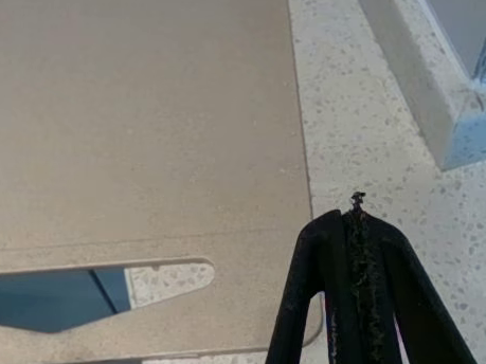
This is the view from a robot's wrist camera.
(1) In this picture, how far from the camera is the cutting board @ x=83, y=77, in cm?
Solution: 41.4
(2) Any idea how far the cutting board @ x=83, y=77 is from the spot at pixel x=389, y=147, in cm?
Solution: 18.1
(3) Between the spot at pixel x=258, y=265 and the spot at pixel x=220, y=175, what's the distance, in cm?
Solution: 5.7
